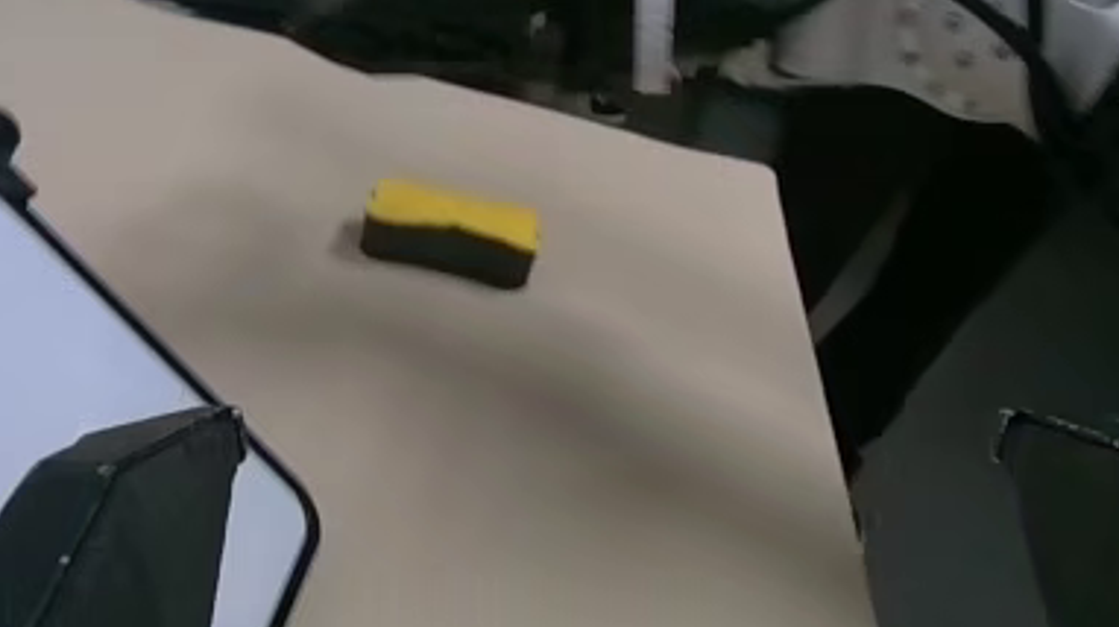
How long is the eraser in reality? ~2.7 inches.
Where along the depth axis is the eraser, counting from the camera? ~17.7 inches.
